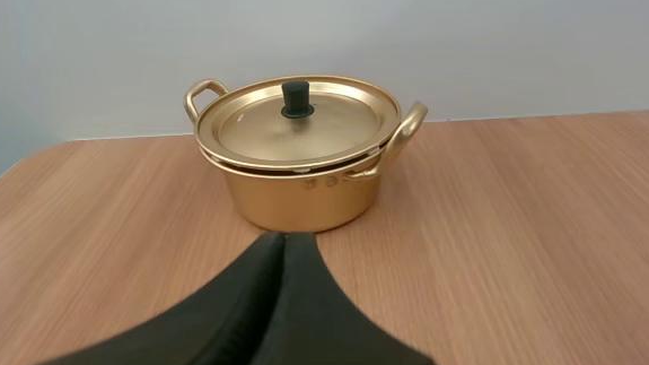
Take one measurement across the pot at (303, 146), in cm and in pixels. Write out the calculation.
Actual size ≈ 14.3 cm
Opposite edges: (202, 153), (396, 153)
Apparent size = 396 - 202 = 194 px
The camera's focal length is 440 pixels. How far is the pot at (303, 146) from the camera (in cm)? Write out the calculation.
Distance = focal length · actual size / apparent size = 440 · 14.3 / 194 = 32.4 cm
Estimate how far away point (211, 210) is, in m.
0.382
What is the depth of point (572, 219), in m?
0.340
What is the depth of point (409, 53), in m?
0.463
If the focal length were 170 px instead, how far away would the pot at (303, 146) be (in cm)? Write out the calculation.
Distance = focal length · actual size / apparent size = 170 · 14.3 / 194 = 12.5 cm
